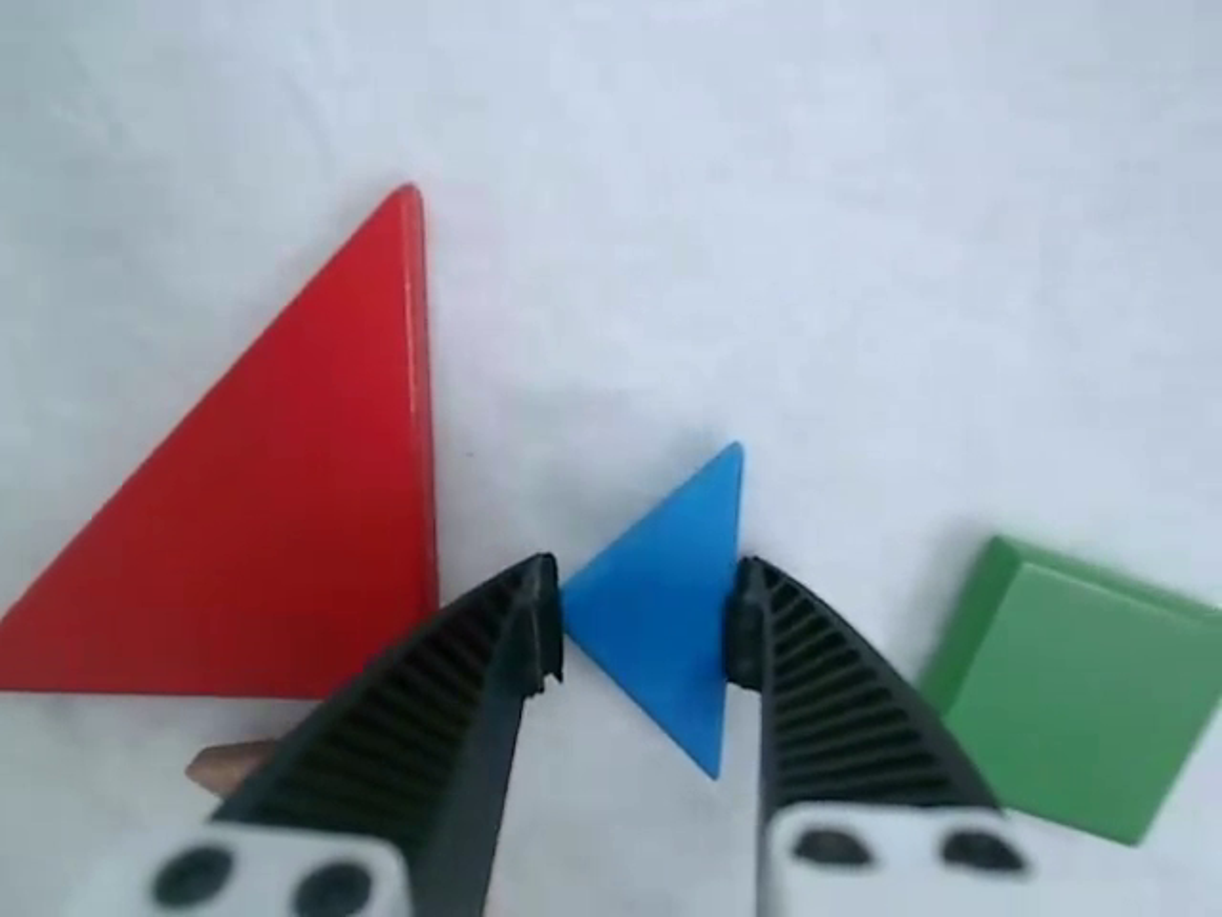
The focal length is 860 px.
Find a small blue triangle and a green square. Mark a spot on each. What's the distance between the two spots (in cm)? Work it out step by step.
Small blue triangle: pixel (669, 572), depth ≈ 11.4 cm
Green square: pixel (1070, 686), depth ≈ 11.8 cm
Gap across the image ≈ 5.7 cm
Depth gap = 11.8 - 11.4 = 0.4 cm
Distance = sqrt(gap across the image^2 + depth gap^2) = sqrt(5.7^2 + 0.4^2) = 5.7 cm
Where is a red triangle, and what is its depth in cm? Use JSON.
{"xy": [268, 537], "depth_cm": 12.0}
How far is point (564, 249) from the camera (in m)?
0.115
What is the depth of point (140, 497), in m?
0.119
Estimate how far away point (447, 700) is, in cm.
9.7
